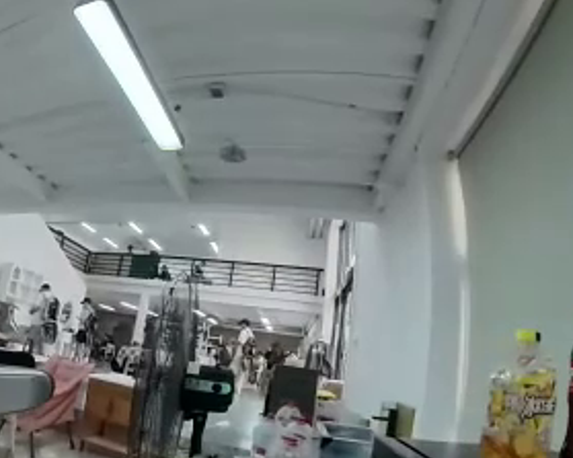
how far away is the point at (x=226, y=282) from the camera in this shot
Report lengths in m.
4.923 meters

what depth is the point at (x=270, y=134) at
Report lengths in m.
2.617 meters

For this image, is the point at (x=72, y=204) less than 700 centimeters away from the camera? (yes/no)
yes

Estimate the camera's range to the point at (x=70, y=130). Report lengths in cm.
246.2 centimeters

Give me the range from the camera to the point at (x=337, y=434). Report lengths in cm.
163.0 centimeters

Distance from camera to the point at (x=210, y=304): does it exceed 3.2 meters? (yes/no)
yes

